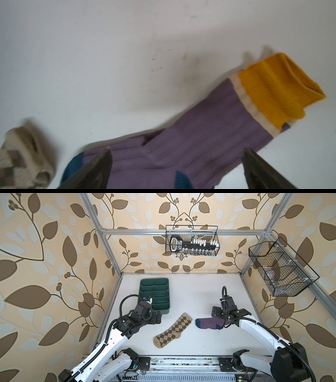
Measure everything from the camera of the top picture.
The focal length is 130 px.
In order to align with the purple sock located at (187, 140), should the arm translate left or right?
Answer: Right.
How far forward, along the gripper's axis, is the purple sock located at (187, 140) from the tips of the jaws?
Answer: 0.061 m.
